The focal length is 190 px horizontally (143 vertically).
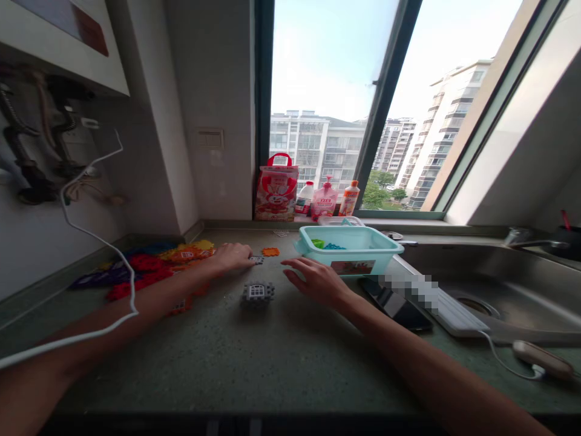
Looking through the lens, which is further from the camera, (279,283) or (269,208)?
(269,208)

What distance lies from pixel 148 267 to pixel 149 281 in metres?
0.052

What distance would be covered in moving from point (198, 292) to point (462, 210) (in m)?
1.116

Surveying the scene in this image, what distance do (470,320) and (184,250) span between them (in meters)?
0.701

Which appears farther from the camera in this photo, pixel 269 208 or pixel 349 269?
pixel 269 208

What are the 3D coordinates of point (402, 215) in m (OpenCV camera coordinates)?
(0.543, -0.015, 0.971)

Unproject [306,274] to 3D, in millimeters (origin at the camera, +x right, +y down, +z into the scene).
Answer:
(30, 147, 379)

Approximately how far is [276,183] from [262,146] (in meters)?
0.220

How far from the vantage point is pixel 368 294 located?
45.1 centimetres

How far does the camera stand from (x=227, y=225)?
2.533 ft

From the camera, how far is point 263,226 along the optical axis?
31.41 inches

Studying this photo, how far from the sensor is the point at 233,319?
0.360 metres

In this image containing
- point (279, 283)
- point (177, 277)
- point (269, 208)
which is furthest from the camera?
point (269, 208)

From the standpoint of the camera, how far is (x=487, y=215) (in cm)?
86.3

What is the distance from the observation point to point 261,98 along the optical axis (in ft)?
2.098

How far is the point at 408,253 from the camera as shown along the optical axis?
82.9cm

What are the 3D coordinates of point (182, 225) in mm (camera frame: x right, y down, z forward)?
(-376, 36, 616)

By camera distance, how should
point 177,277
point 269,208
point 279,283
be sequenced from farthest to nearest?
point 269,208 > point 279,283 > point 177,277

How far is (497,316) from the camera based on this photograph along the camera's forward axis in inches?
26.35

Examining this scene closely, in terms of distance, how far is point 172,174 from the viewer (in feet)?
1.709

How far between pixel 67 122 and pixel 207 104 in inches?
22.97

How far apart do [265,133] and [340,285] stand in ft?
2.341

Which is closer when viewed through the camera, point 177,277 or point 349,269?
point 177,277
